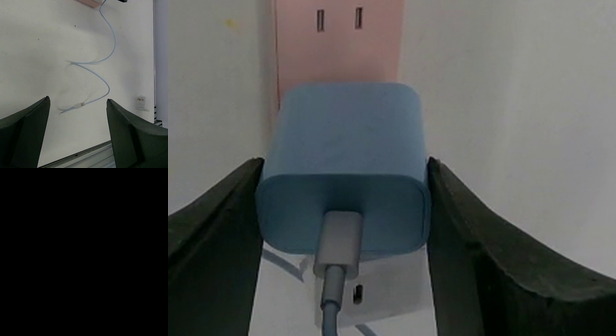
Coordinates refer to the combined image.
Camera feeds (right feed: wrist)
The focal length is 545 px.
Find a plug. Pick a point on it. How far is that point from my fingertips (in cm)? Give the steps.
Where the fingertips would meet: pixel (345, 168), depth ≈ 14.9 cm
Plug: pixel (342, 146), depth ≈ 13.3 cm
Ahead = object depth - fingertip depth = 13.3 - 14.9 = -1.6 cm
Right of the fingertips ≈ 0.0 cm
Down from the fingertips ≈ -0.7 cm
Total distance = sqrt(ahead^2 + right^2 + down^2) = sqrt((-1.6)^2 + 0.0^2 + (-0.7)^2) = 1.7 cm
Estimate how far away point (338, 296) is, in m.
0.12
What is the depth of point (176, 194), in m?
0.22
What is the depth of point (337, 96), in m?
0.15
